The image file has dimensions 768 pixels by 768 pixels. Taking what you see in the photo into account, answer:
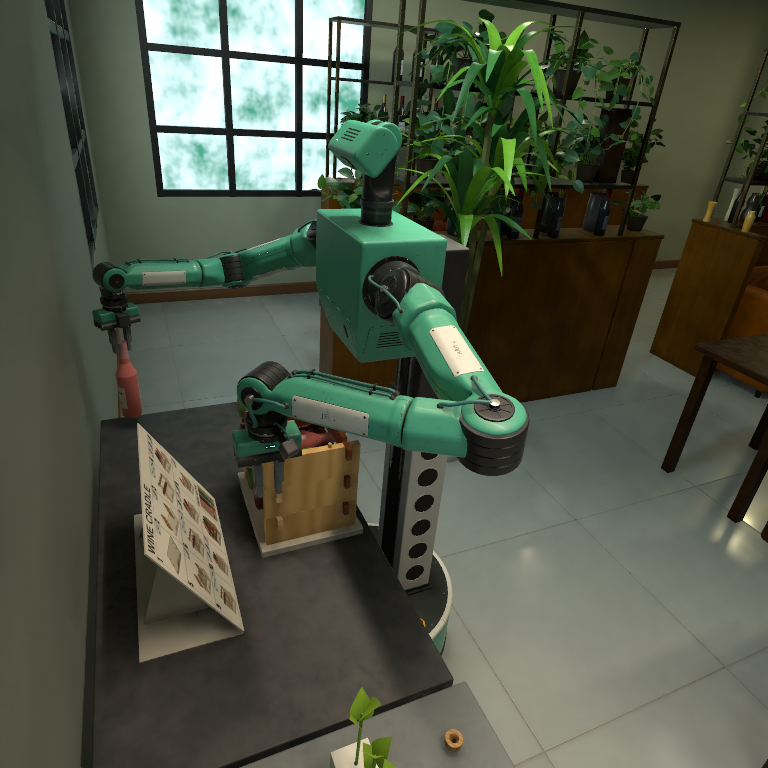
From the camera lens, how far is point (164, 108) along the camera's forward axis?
4071 millimetres

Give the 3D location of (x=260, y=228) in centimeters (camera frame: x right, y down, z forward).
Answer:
(-104.6, -131.8, 469.7)

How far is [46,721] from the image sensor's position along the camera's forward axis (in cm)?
77.8

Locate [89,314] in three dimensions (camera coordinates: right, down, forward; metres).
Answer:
(-1.147, -0.271, 2.160)

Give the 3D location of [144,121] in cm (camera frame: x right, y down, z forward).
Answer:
(-173.5, -190.2, 401.7)

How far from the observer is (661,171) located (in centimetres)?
612.8

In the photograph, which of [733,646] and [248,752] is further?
[733,646]

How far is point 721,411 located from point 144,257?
4.396 metres

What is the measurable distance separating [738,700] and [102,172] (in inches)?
185.83

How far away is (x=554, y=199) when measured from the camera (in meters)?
3.084

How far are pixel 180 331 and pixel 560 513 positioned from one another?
299.0 cm

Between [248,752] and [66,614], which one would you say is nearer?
[248,752]

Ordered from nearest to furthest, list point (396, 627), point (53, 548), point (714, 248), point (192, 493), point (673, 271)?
point (53, 548), point (396, 627), point (192, 493), point (714, 248), point (673, 271)

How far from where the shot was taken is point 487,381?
84.0cm

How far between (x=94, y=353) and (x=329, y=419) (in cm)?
167.4

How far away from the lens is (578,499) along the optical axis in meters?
2.758

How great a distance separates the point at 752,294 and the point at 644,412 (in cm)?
116.0

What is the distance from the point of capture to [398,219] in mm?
1327

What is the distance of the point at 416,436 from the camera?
31.28 inches

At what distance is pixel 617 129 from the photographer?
299.2 cm

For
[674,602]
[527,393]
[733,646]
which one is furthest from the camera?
[527,393]

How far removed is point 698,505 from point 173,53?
14.506 ft

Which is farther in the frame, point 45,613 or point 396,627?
point 396,627
